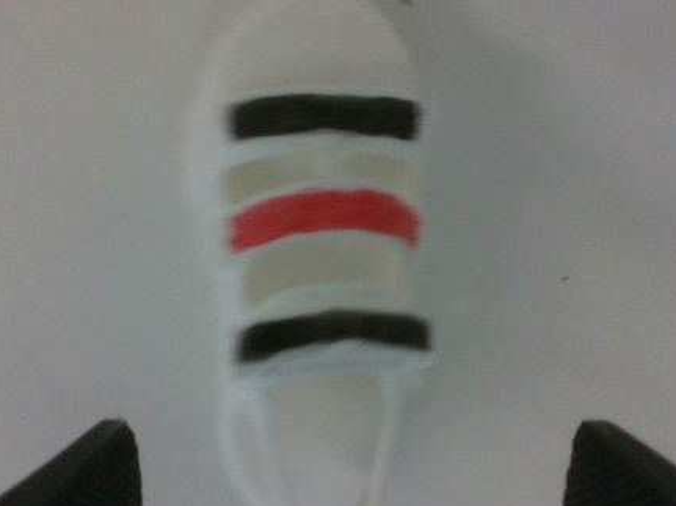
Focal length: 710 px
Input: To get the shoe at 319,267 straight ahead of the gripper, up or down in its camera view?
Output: Up.
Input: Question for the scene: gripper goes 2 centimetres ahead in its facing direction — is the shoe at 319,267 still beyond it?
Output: Yes.
